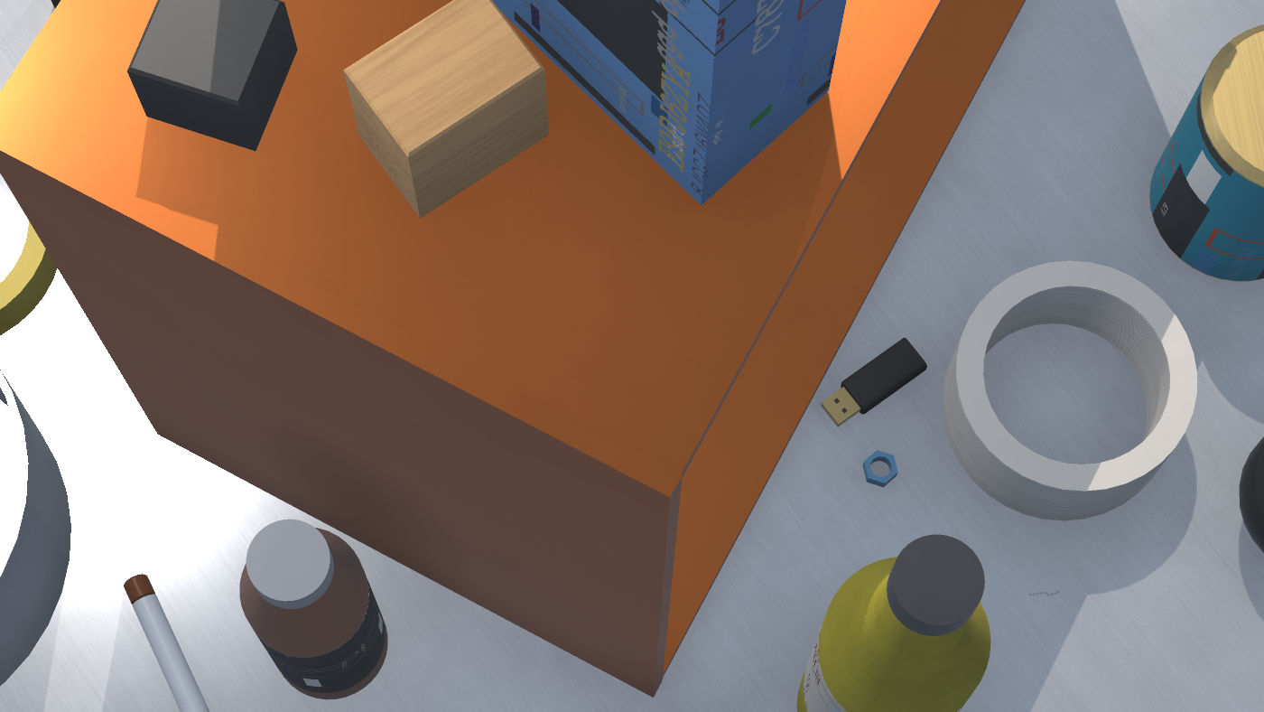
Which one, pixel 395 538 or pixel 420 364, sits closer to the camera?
pixel 420 364

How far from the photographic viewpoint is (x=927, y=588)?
828 millimetres

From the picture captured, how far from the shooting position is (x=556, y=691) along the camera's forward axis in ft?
3.44

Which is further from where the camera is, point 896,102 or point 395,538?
point 896,102

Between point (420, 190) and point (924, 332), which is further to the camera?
point (924, 332)

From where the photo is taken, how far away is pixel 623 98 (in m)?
0.76

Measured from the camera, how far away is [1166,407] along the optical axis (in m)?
1.04

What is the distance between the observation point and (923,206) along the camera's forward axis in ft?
3.66

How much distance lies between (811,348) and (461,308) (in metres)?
0.35

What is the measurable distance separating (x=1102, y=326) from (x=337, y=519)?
1.089 ft

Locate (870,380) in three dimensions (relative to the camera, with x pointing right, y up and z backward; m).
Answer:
(0.101, -0.010, -1.082)

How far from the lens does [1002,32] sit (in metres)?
1.13

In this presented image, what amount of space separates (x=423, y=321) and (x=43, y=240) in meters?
0.17

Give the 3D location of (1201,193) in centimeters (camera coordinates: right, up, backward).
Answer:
(23.2, 6.6, -104.6)

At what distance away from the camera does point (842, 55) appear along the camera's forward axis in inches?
31.09

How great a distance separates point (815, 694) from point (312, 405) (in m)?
0.23

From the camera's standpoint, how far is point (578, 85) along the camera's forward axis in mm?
784
